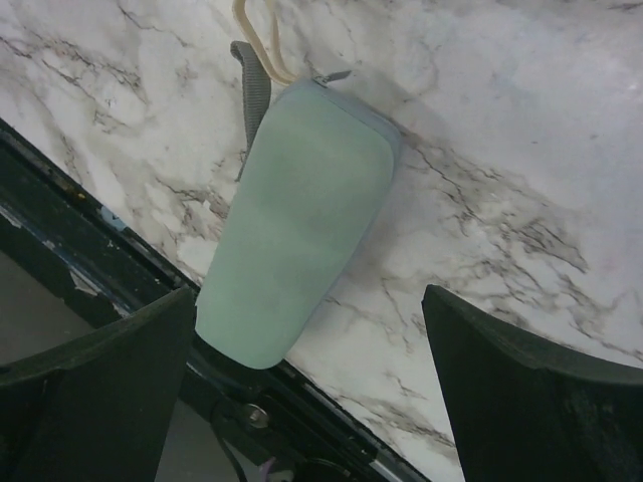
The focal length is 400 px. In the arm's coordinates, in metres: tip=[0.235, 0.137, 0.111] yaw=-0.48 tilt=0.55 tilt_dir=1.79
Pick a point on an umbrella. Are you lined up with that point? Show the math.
Umbrella: pixel (295, 221)
Spot straight below the gripper: (352, 237)
Error right in the picture ≈ -0.026 m
Error up in the picture ≈ 0.007 m
Picture right, in the arm's axes = (cos(yaw), sin(yaw)) = (cos(-0.48), sin(-0.48)) = (0.887, -0.462)
Picture up, in the arm's axes = (-sin(yaw), cos(yaw)) = (0.462, 0.887)
Move = error right · picture right + error up · picture up = -0.026 · (0.887, -0.462) + 0.007 · (0.462, 0.887) = (-0.020, 0.018) m
New position = tip + move = (0.235, 0.137) + (-0.020, 0.018) = (0.215, 0.155) m
Distance to move = √((-0.020)² + 0.018²) = 0.027 m
Lined up (within 0.02 m)? 0.027 ≥ 0.02, so no
